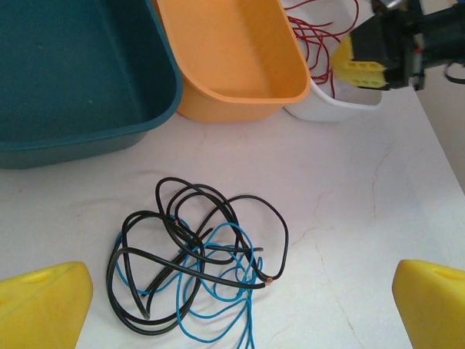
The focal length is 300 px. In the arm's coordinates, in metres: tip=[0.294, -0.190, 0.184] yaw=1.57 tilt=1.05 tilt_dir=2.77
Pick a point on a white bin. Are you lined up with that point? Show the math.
White bin: pixel (336, 107)
Where the gripper would land if it went straight down: (121, 304)
Error right in the picture ≈ 0.202 m
Error up in the picture ≈ 0.221 m
Picture right, in the arm's axes = (cos(yaw), sin(yaw)) = (cos(1.57), sin(1.57)) = (0.001, 1.000)
Picture up, in the arm's axes = (-sin(yaw), cos(yaw)) = (-1.000, 0.001)
Move = error right × picture right + error up × picture up = 0.202 × (0.001, 1.000) + 0.221 × (-1.000, 0.001) = (-0.221, 0.202) m
Goal = tip + move = (0.294, -0.190) + (-0.221, 0.202) = (0.073, 0.012) m
Distance to move = √((-0.221)² + 0.202²) = 0.299 m
Lined up (within 0.02 m)? 0.299 ≥ 0.02, so no
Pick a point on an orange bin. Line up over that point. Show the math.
Orange bin: pixel (220, 107)
Where the gripper would land if it went straight down: (121, 304)
Error right in the picture ≈ 0.049 m
Error up in the picture ≈ 0.163 m
Picture right, in the arm's axes = (cos(yaw), sin(yaw)) = (cos(1.57), sin(1.57)) = (0.001, 1.000)
Picture up, in the arm's axes = (-sin(yaw), cos(yaw)) = (-1.000, 0.001)
Move = error right × picture right + error up × picture up = 0.049 × (0.001, 1.000) + 0.163 × (-1.000, 0.001) = (-0.163, 0.049) m
Goal = tip + move = (0.294, -0.190) + (-0.163, 0.049) = (0.131, -0.141) m
Distance to move = √((-0.163)² + 0.049²) = 0.170 m
Already lined up (within 0.02 m)? 0.170 ≥ 0.02, so no
